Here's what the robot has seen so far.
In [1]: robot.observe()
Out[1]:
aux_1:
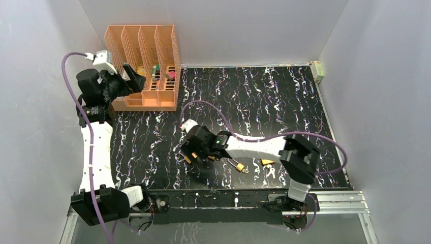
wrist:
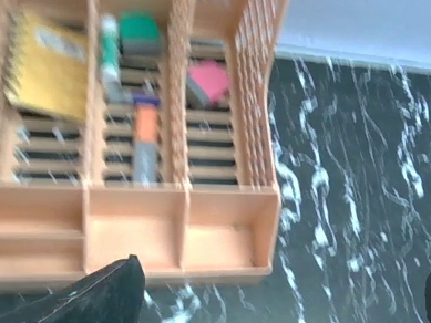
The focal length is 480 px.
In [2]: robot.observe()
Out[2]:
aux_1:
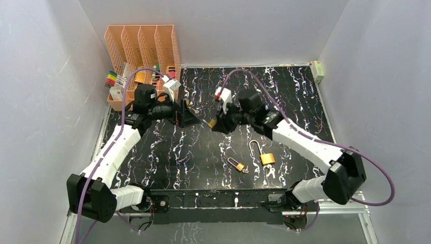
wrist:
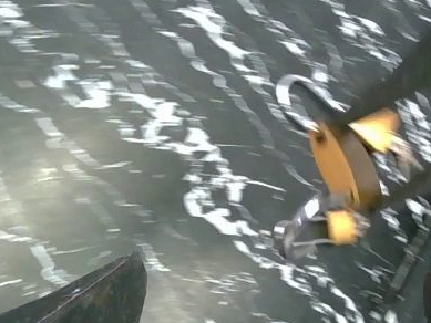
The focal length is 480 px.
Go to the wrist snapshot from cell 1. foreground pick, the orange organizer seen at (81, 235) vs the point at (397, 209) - the orange organizer seen at (81, 235)
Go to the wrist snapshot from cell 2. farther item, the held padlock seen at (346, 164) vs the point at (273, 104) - the point at (273, 104)
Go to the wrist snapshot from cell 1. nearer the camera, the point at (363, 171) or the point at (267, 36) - the point at (267, 36)
